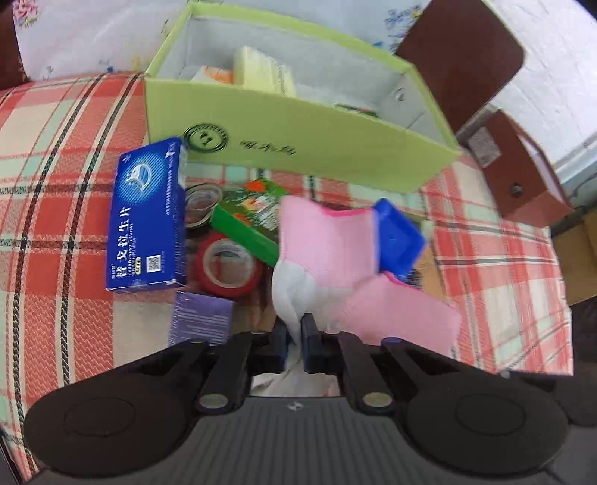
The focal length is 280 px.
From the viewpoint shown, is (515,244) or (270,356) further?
(515,244)

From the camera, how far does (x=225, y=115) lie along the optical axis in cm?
17.2

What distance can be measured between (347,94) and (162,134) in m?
0.255

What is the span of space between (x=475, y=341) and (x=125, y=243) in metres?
0.373

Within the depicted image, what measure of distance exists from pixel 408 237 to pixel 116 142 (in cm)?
26.5

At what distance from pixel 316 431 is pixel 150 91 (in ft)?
0.631

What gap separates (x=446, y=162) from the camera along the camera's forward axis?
0.235m

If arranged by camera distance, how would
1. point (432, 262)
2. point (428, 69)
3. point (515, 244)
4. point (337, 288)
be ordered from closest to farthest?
point (337, 288)
point (432, 262)
point (428, 69)
point (515, 244)

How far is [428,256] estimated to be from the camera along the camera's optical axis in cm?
24.4

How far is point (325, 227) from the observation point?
17.4 cm

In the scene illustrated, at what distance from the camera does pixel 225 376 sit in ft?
0.224

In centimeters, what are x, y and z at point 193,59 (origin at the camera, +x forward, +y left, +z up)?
(24.7, 11.6, 22.2)

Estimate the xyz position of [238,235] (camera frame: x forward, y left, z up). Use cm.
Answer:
(18.8, 3.8, 1.2)

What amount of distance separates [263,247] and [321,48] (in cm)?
24.7

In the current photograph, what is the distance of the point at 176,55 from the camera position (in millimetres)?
185

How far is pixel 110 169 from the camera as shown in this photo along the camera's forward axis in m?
0.189

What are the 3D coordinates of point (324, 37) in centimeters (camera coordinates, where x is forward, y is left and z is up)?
(24.1, -3.4, 24.1)

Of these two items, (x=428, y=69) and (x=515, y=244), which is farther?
(x=515, y=244)

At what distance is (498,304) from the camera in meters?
0.315

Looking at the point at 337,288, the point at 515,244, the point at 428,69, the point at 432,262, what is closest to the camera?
the point at 337,288

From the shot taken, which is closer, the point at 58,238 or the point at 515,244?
the point at 58,238

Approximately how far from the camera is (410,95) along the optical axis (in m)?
0.282

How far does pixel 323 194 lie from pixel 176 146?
0.141 m
